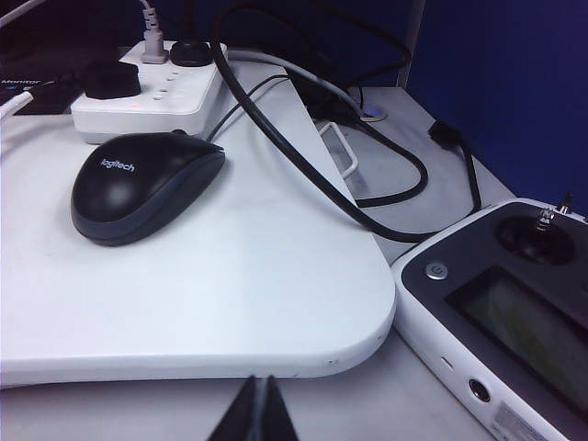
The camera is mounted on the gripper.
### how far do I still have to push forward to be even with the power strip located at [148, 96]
24.6 cm

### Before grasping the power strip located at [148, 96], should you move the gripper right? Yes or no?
no

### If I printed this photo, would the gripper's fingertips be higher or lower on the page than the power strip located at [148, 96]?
lower

